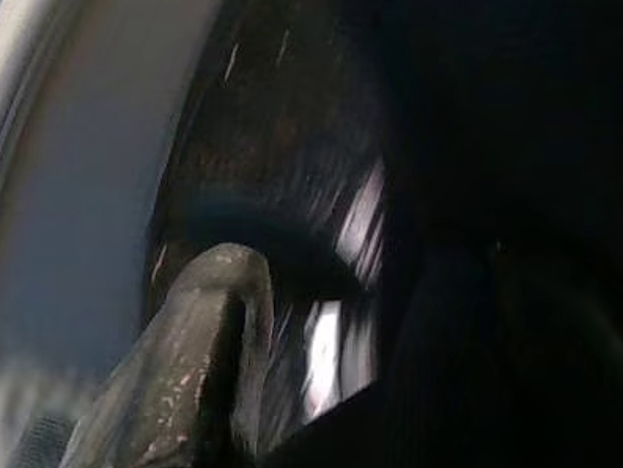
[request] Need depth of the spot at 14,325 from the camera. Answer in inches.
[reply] Looks like 6.9 in.
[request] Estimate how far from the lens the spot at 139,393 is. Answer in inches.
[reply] It's about 2.5 in away.
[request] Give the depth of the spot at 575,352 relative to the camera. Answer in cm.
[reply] 7.7 cm.
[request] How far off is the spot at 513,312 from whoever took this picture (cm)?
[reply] About 8.8 cm from the camera.
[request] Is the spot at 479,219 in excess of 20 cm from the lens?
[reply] no
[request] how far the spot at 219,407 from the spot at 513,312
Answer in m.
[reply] That's roughly 0.045 m.
